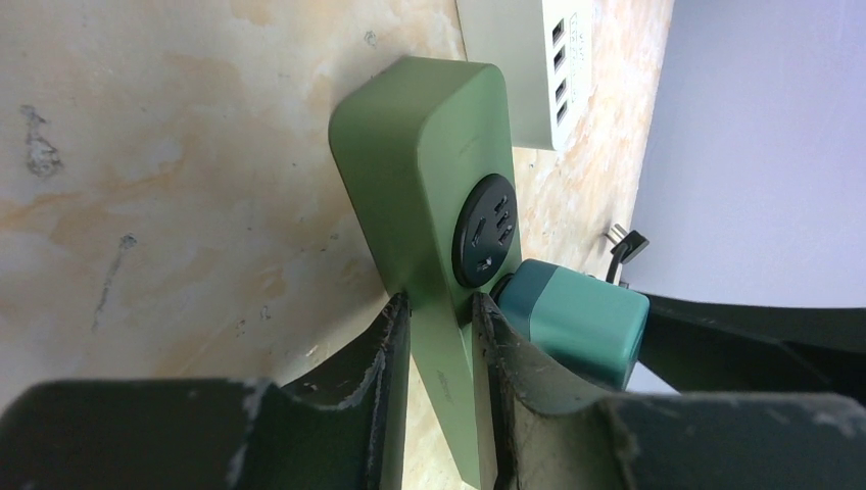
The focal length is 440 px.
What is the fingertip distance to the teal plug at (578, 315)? 4.5 cm
